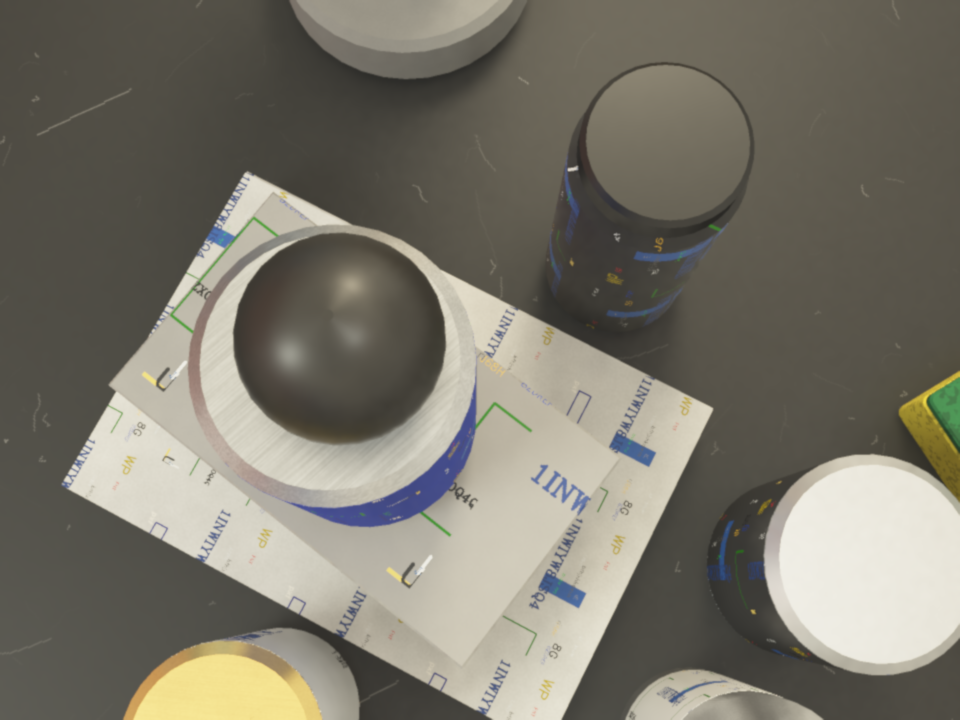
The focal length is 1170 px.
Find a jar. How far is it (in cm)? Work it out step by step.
Position in the image: (646, 193)
Edge pixels: (569, 148), (713, 243)
Size in the image = √((713 − 569)² + (243 − 148)²) = 173 px
Actual size ≈ 5.8 cm
Distance = focal length × actual size / size in the image = 1170 × 5.8 / 173 = 39.2 cm
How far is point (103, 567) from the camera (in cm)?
50.2
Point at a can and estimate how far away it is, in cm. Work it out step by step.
Position in the image: (843, 565)
Edge pixels: (833, 460), (833, 667)
Size in the image = 667 − 460 = 207 px
Actual size ≈ 6.9 cm
Distance = focal length × actual size / size in the image = 1170 × 6.9 / 207 = 39.0 cm
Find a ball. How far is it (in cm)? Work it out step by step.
Position in the image: (339, 338)
Edge pixels: (240, 299), (438, 378)
Size in the image = √((438 − 240)² + (378 − 299)²) = 213 px
Actual size ≈ 4.7 cm
Distance = focal length × actual size / size in the image = 1170 × 4.7 / 213 = 25.8 cm
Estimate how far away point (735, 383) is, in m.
0.518
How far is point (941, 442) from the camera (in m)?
0.489
